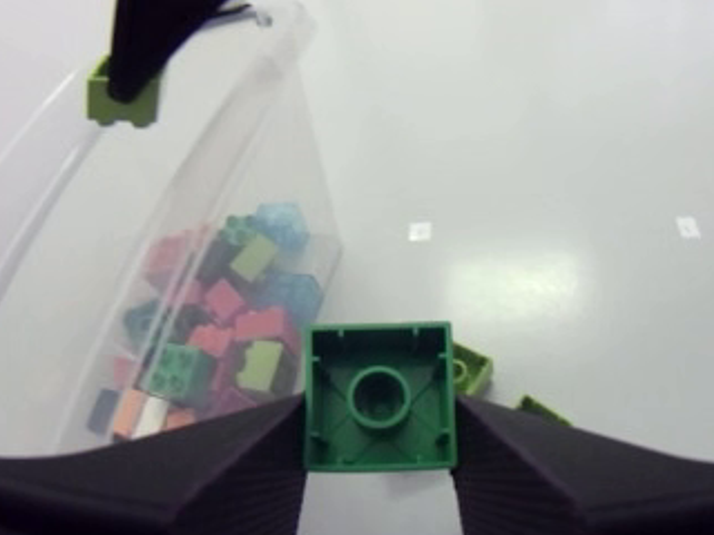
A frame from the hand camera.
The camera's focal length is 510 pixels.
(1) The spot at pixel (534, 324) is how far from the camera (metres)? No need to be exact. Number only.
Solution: 0.29
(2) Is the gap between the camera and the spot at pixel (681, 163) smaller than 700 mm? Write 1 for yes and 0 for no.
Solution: 1
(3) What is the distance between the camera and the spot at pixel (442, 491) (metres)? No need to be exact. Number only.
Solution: 0.25
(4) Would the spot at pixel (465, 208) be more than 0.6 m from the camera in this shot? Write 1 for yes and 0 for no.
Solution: 0
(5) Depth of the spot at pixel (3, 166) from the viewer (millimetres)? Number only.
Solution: 253
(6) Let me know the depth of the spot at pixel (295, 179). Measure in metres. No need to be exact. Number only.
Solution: 0.28
